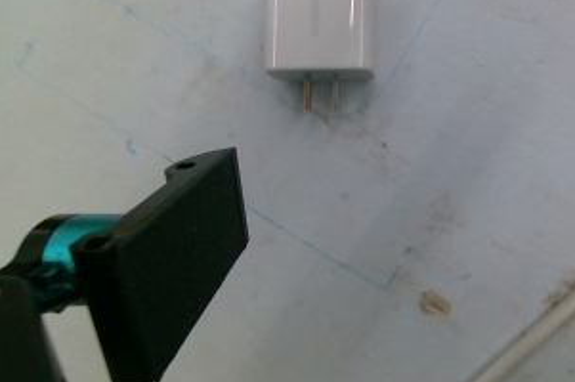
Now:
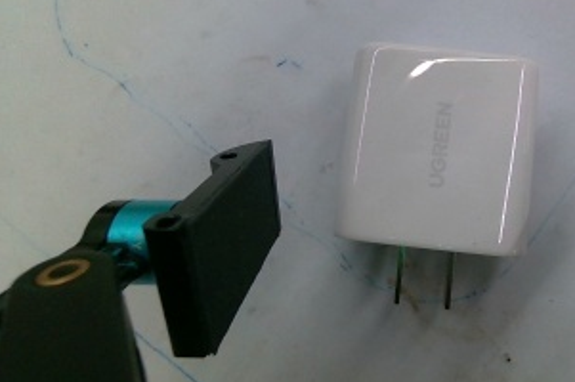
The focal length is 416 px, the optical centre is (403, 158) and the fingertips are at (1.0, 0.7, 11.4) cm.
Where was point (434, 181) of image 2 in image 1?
[314, 32]
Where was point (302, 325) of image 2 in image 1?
[261, 140]
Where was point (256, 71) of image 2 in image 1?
out of view
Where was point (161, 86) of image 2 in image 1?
[153, 7]
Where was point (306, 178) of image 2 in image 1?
[251, 54]
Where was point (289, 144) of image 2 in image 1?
[239, 34]
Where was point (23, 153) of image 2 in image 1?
[76, 59]
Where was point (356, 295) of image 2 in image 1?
[291, 119]
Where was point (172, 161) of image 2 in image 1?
[169, 53]
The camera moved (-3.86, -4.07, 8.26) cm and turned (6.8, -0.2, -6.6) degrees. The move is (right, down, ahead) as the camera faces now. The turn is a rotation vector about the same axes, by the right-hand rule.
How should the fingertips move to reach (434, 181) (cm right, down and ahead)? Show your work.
Same point in image 1: (314, 32)
Lens distortion: small
With the camera's turn undone = (314, 32) rotated by (-6.8, 0.2, 6.6) degrees = (330, 75)
Disparity in y = 75 − 181 = -106 px
Pixels from centre = 75 − 158 = -83 px
Depth = (focal length × move down − pixels from centre × move ahead) / disparity = (416 × (-4.07) − (-83) × 8.26) / (-106) = (-1693.12 − (-685.58)) / (-106) = -1007.54 / (-106) = 9.5 cm
Right of the camera = (x − centre x) × depth / focal length = (434 − 403) × 9.5 / 416 = 0.7 cm
Down from the camera = (y − centre y) × depth / focal length = (181 − 158) × 9.5 / 416 = 0.5 cm
Offset = (right, down, depth) − fingertips = (0.7, 0.5, 9.5) − (1.0, 0.7, 11.4) = (-0.3, -0.2, -1.9) cm
Between the fingers? yes
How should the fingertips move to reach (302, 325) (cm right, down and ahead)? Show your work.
Same point in image 1: (261, 140)
Lens distortion: small
With the camera's turn undone = (261, 140) rotated by (-6.8, 0.2, 6.6) degrees = (263, 173)
Disparity in y = 173 − 325 = -152 px
Pixels from centre = 173 − 158 = 15 px
Depth = (focal length × move down − pixels from centre × move ahead) / disparity = (416 × (-4.07) − 15 × 8.26) / (-152) = (-1693.12 − 123.9) / (-152) = -1817.02 / (-152) = 12.0 cm
Right of the camera = (x − centre x) × depth / focal length = (302 − 403) × 12.0 / 416 = -2.9 cm
Down from the camera = (y − centre y) × depth / focal length = (325 − 158) × 12.0 / 416 = 4.8 cm
Offset = (right, down, depth) − fingertips = (-2.9, 4.8, 12.0) − (1.0, 0.7, 11.4) = (-3.9, 4.1, 0.6) cm
Between the fingers? no
